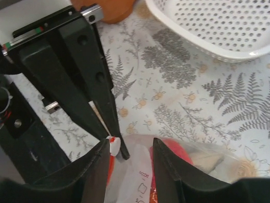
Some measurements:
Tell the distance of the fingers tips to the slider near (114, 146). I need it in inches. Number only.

1.2

